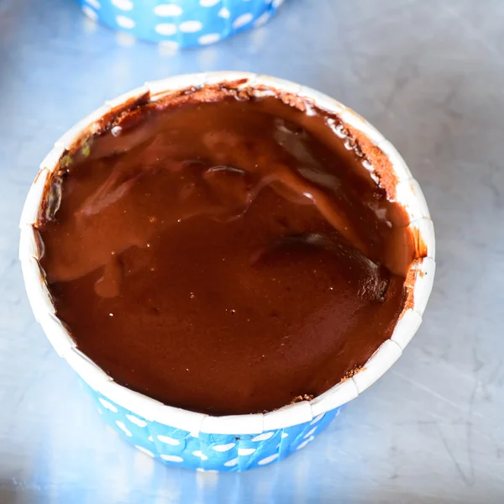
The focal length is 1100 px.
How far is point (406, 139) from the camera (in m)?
0.237
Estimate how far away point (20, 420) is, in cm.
20.1
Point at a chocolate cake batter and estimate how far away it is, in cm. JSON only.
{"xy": [225, 254], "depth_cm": 17.9}
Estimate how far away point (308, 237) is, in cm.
18.2
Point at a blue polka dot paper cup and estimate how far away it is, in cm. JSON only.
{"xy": [251, 428], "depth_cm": 16.7}
